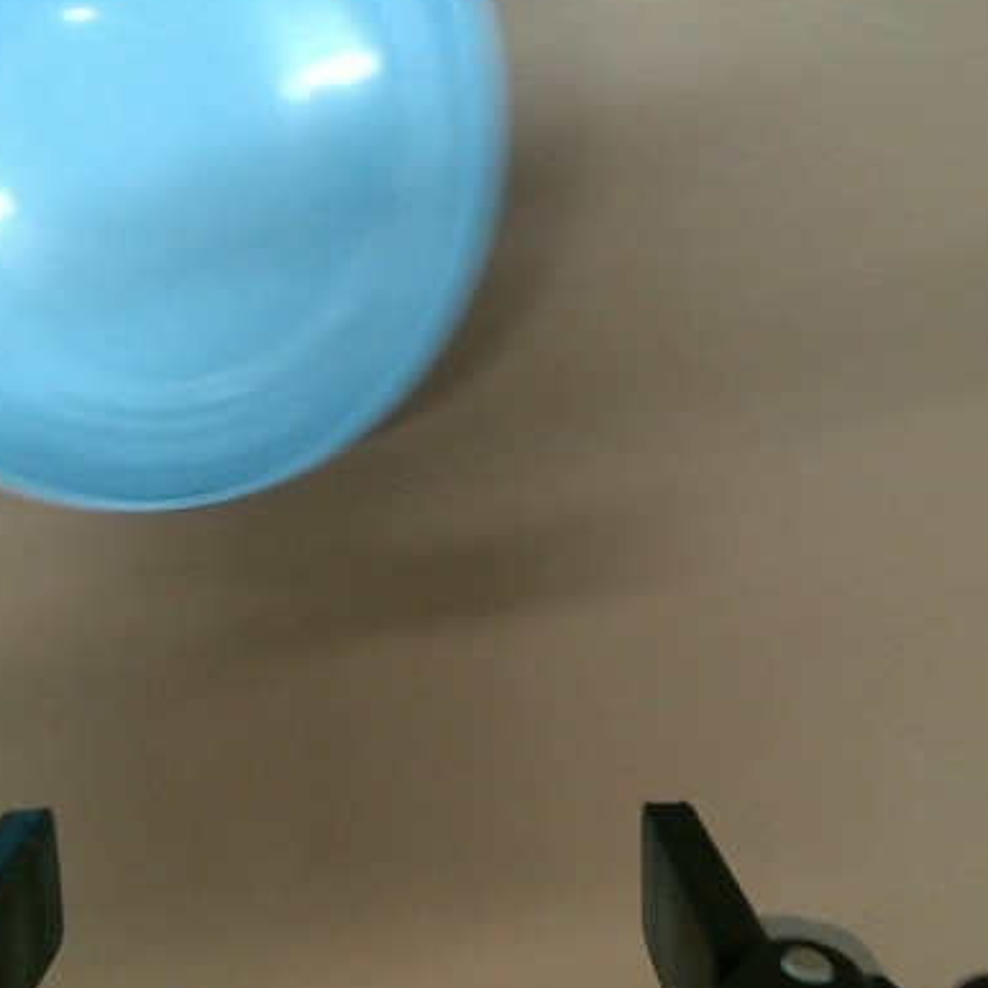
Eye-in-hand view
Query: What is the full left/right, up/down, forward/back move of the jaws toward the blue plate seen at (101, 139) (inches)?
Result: left: 2.8 in, up: 5.2 in, forward: 4.4 in
